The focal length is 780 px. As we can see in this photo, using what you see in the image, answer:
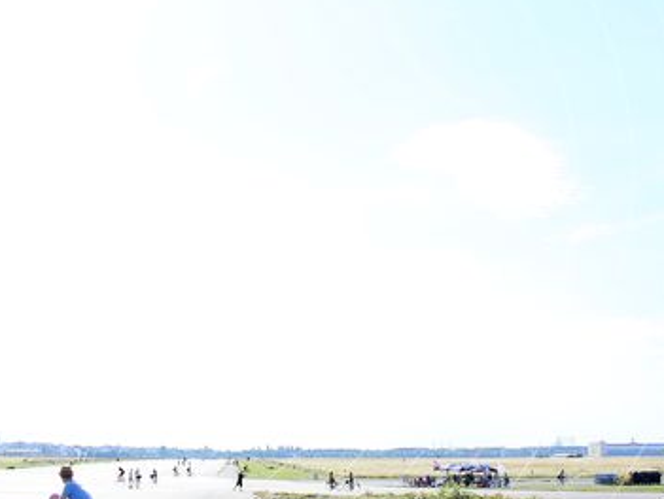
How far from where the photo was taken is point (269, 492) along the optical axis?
51.6 meters

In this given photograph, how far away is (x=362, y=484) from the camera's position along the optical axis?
7220cm

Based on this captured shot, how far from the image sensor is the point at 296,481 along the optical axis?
77675mm

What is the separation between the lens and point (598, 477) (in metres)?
75.9

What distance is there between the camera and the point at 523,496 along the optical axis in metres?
48.2

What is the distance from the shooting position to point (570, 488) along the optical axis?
6120cm
